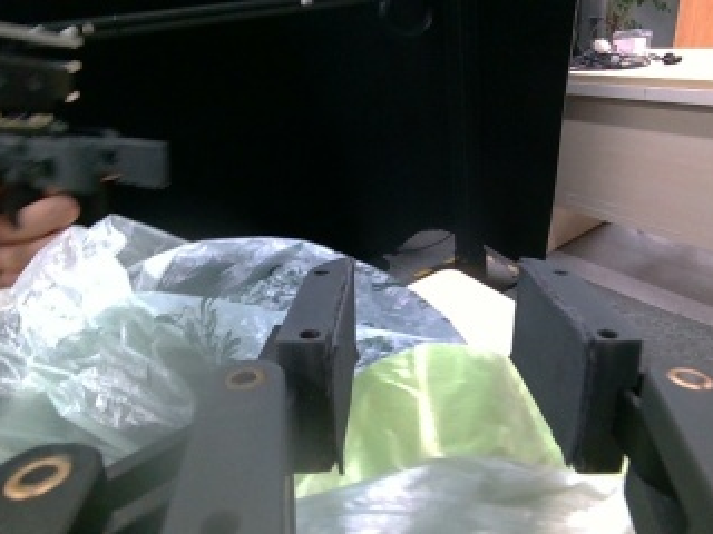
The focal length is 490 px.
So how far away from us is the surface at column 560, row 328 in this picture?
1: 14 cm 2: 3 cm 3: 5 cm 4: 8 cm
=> 4
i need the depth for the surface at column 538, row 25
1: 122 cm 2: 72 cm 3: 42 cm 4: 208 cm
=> 1
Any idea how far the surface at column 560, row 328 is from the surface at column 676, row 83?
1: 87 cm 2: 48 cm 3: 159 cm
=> 3
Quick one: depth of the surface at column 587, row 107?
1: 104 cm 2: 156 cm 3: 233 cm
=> 2
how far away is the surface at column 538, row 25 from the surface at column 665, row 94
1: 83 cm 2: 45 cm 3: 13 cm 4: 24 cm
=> 2
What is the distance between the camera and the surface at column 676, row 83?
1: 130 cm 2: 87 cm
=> 1
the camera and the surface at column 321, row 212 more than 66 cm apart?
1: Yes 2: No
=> 1
